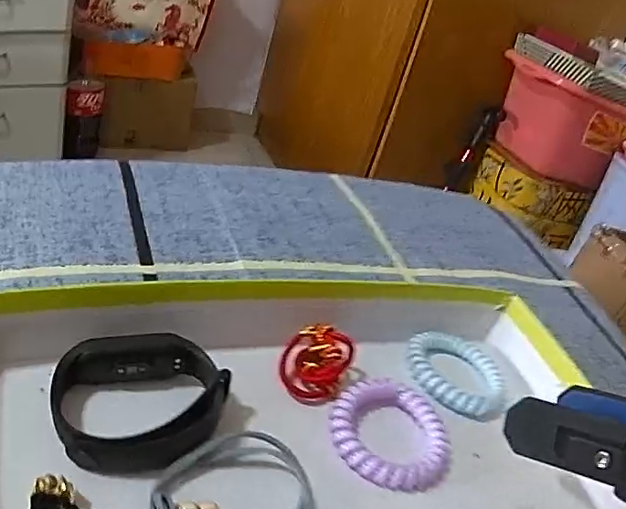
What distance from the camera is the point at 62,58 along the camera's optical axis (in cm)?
113.9

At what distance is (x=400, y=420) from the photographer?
0.23m

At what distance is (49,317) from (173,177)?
6.96 inches

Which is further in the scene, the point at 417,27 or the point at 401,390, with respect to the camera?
the point at 417,27

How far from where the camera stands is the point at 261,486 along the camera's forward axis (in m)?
0.18

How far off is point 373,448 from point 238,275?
11.8 cm

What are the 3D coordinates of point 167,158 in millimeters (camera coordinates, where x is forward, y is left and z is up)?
(1589, 409, 290)

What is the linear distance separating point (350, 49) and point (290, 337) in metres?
1.11

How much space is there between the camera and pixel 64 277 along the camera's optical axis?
0.25 meters

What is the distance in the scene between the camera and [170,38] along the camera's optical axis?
1.49m

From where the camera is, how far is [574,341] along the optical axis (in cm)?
34.5

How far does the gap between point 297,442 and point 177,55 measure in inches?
57.92

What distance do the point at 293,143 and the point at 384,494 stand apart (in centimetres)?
140.1

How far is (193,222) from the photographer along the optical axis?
319mm

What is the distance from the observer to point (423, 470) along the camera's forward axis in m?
0.20

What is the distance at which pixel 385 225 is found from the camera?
38.7 cm

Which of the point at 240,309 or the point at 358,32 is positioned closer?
the point at 240,309

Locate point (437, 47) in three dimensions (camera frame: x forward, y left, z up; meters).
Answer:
(1.045, -0.250, 0.418)

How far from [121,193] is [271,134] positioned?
1431 mm

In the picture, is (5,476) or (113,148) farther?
(113,148)

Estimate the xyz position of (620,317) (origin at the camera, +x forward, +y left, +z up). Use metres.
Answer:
(0.700, -0.430, -0.061)

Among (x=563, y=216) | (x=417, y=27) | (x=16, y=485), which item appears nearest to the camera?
(x=16, y=485)

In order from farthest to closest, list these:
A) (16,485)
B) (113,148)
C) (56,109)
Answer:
(113,148) → (56,109) → (16,485)
